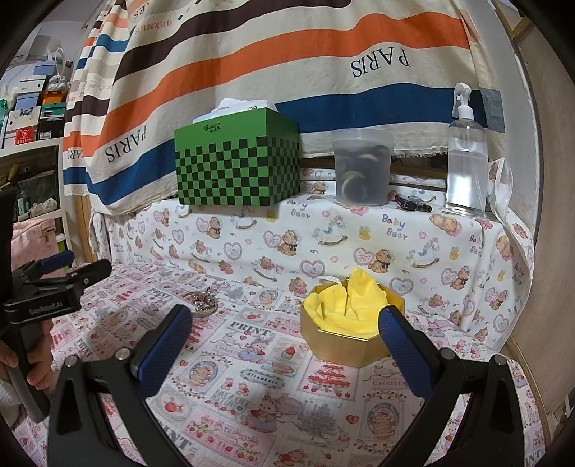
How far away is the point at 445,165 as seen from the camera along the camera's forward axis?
32.7 cm

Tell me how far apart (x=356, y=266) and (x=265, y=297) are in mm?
143

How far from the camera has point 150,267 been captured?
0.431 metres

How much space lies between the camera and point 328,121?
1.088 feet

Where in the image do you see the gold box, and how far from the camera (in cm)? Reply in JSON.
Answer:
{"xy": [341, 345], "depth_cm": 19.2}

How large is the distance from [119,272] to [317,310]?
449 mm

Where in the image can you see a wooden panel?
(550, 252)

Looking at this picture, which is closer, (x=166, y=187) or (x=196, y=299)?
(x=196, y=299)

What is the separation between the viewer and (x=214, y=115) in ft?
1.000

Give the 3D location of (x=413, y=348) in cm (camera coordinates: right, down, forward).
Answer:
(4.9, 4.1, 6.8)

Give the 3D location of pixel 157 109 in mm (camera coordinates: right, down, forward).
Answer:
(-248, -257, 315)

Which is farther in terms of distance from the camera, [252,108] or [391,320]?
[252,108]

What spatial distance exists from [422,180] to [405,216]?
0.131m

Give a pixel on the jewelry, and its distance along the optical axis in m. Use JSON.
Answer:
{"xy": [203, 304], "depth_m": 0.307}

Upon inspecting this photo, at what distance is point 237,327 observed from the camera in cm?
25.9

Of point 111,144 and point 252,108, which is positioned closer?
point 252,108

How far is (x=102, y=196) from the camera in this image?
0.394 metres

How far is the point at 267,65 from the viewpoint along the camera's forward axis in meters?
0.304

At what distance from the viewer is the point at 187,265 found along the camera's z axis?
41.9 centimetres

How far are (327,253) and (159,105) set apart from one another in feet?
1.353
